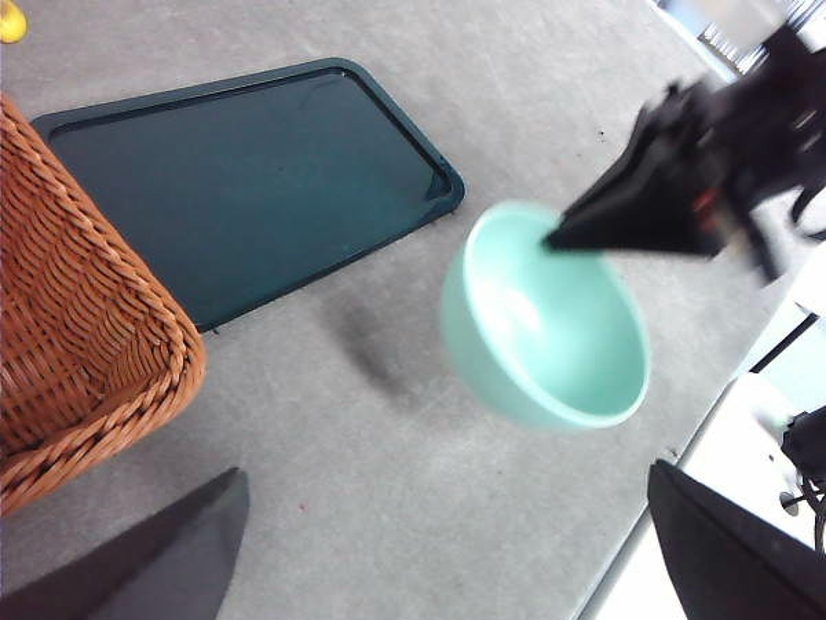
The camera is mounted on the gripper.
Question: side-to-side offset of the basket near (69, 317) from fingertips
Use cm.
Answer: Approximately 18.1 cm left.

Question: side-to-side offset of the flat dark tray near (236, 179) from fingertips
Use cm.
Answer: Approximately 14.2 cm left.

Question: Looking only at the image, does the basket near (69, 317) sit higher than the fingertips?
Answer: Yes.

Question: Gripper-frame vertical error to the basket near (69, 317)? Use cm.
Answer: Go 2.7 cm down.

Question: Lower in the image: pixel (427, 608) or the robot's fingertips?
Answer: Pixel (427, 608) is lower in the image.

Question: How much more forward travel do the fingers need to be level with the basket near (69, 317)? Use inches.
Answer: 6.9 in in the pointing direction.

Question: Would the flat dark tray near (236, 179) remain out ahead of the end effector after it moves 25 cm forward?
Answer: yes

